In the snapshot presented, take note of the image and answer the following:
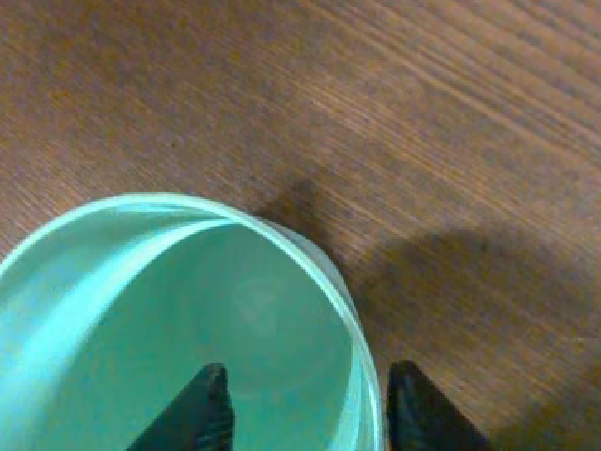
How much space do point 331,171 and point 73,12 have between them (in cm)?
10.5

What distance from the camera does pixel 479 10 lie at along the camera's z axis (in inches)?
6.31

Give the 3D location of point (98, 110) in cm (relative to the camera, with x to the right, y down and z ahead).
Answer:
(-6.9, -3.9, 18.3)

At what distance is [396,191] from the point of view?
0.168 metres

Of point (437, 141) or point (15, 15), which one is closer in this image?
point (437, 141)

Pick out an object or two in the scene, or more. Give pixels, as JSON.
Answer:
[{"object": "mint cup", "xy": [115, 349]}]

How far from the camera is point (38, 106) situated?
186 mm

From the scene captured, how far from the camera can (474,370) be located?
0.167 m

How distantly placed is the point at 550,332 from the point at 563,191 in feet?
0.141

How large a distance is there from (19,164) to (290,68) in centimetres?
10.1

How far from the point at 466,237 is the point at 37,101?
15.1cm

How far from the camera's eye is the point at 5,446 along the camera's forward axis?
0.344ft

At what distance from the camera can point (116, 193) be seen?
183mm

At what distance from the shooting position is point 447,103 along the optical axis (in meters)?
0.163

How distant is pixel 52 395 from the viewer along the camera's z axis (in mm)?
117

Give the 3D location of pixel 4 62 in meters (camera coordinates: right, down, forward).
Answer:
(-0.104, -0.057, 0.188)

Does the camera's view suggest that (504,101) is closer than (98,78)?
Yes
